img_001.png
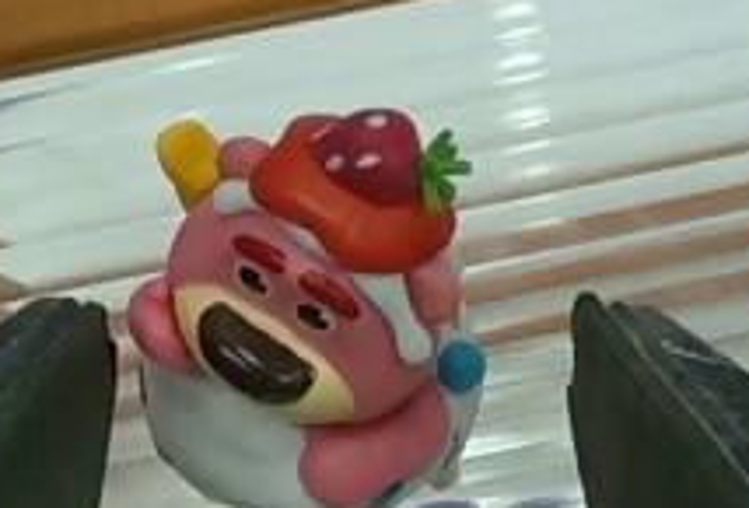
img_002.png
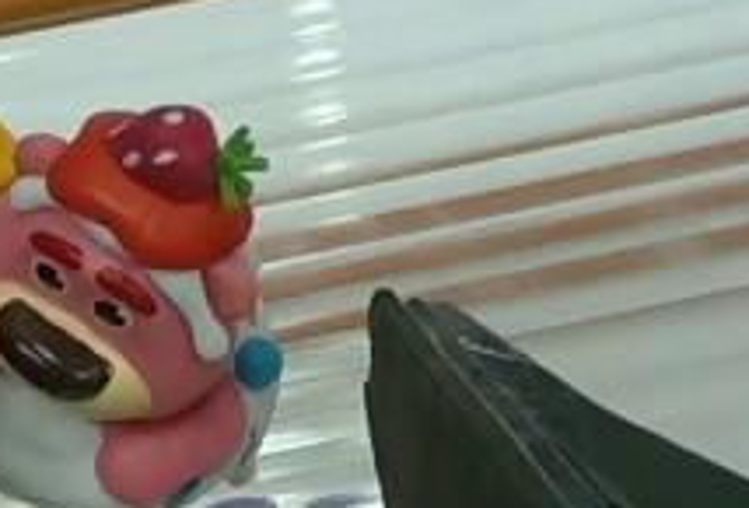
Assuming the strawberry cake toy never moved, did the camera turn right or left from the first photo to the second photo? right
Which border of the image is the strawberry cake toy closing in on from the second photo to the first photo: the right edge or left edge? right edge
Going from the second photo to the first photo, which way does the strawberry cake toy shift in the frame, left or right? right
